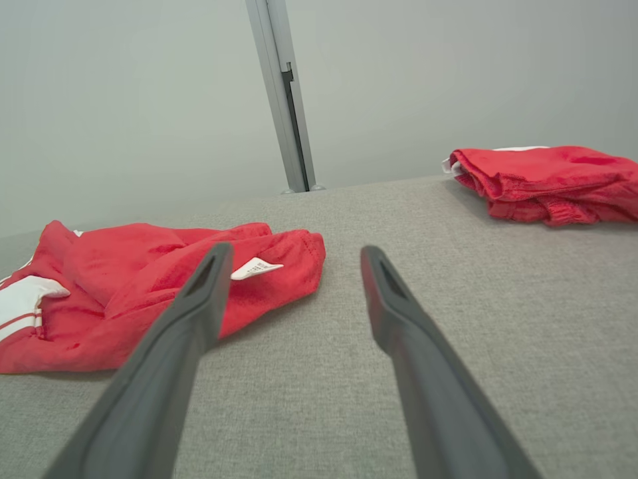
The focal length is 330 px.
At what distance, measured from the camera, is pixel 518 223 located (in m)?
0.295

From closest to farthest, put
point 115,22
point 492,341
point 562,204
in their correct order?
point 492,341
point 562,204
point 115,22

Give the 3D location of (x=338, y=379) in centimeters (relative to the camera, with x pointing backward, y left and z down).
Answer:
(-19.4, -1.1, 8.3)

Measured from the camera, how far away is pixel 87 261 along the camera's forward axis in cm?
26.2

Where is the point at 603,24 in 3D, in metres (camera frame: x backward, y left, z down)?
(-0.526, -0.465, -0.350)

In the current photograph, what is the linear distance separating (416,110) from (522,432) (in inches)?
23.05

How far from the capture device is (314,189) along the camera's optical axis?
728 mm

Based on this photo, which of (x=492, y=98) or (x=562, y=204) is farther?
(x=492, y=98)

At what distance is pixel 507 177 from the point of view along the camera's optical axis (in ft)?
0.899

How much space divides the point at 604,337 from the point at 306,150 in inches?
23.22

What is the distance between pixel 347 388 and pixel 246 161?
0.605 metres

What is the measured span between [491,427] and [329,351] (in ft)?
0.513

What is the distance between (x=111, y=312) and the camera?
0.683 feet

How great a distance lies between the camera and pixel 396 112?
0.632 metres

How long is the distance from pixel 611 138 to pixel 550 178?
53.3 centimetres

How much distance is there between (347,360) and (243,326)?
0.235 feet

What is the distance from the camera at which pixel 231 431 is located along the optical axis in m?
0.178

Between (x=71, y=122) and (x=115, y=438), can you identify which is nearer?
(x=115, y=438)

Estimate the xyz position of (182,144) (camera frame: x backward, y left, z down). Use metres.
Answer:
(-0.693, 0.301, -0.211)

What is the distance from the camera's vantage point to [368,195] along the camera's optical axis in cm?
39.7

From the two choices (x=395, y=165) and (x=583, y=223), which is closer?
(x=583, y=223)

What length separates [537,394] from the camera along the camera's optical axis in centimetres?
17.4

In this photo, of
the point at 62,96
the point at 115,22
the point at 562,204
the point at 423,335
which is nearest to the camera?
the point at 423,335
